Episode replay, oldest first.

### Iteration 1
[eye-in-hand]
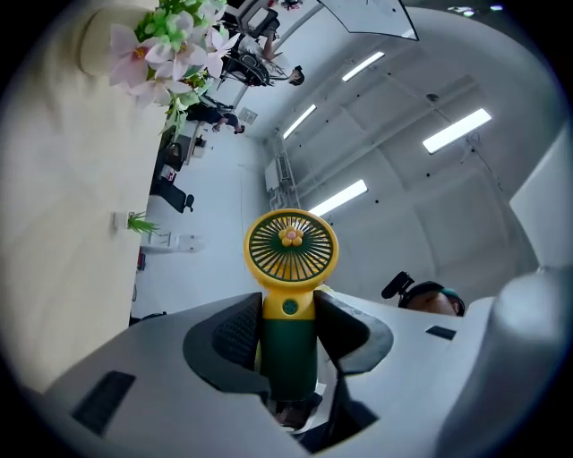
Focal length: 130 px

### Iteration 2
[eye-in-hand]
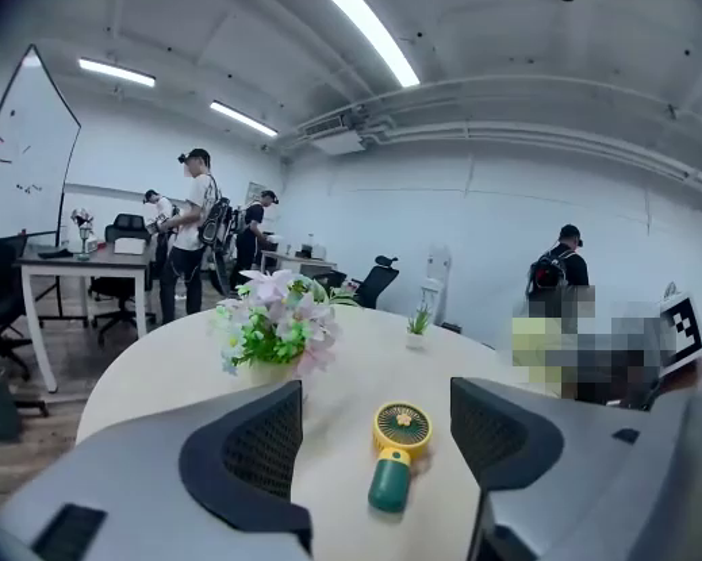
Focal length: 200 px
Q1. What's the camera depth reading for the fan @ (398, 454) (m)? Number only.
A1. 0.19

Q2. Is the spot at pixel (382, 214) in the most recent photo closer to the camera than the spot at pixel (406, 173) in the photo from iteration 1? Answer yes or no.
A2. No.

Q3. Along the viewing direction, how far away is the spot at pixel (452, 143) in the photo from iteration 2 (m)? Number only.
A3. 2.63

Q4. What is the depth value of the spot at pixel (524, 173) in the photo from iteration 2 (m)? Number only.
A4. 2.03

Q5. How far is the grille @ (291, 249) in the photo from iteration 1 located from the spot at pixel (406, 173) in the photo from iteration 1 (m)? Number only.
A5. 3.12

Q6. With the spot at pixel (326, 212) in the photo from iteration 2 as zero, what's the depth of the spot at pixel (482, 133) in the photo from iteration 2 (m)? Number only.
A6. -2.17

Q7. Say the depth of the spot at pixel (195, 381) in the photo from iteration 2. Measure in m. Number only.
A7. 0.29

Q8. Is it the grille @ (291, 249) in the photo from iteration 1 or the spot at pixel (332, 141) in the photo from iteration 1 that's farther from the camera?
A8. spot at pixel (332, 141) in the photo from iteration 1

